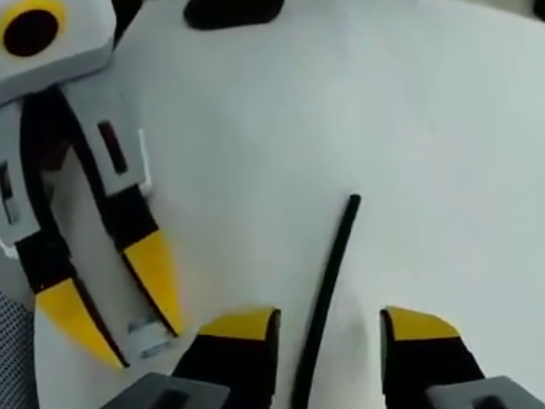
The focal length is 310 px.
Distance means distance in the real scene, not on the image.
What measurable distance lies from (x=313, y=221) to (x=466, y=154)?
12.2cm

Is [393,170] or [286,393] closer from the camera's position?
[286,393]

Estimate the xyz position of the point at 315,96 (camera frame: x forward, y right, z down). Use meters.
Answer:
(0.213, 0.030, -0.079)

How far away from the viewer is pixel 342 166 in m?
0.185

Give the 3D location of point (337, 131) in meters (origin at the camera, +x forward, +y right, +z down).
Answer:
(0.198, 0.043, -0.049)

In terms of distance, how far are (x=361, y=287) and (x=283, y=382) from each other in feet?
0.208

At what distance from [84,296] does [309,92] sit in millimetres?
196

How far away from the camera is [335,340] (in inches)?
5.54

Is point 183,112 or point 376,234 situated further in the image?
point 183,112

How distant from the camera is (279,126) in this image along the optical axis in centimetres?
20.1

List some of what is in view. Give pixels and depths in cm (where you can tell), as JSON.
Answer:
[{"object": "black cable", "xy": [335, 253]}, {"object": "table", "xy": [508, 177], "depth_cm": 17.4}]

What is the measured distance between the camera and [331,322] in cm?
14.5

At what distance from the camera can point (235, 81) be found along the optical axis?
22.4 centimetres

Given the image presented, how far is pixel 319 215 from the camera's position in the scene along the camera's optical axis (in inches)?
6.75

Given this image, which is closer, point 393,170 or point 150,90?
point 393,170

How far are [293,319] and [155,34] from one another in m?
0.289

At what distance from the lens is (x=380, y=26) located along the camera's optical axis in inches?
10.14

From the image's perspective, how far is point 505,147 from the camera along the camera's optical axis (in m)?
0.186
